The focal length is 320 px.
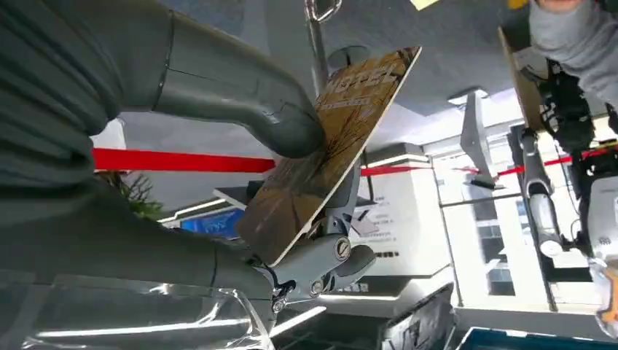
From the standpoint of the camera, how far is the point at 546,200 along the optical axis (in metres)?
1.505

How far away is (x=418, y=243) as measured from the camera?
200.20 inches

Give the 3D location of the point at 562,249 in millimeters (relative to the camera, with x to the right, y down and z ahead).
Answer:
(1172, 333, 1447)

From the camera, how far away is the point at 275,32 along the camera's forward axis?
3.457 ft

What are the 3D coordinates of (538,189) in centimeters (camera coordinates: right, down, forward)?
(111.7, 6.2, 152.2)

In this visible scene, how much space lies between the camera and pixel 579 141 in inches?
54.11

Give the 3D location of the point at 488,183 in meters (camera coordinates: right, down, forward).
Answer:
(1.768, 0.060, 3.097)

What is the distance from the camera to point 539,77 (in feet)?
5.025

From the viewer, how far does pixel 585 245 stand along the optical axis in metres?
1.369

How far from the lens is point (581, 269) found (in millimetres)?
4326

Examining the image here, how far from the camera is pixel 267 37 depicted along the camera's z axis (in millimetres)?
1035

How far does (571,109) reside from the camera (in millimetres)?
1402
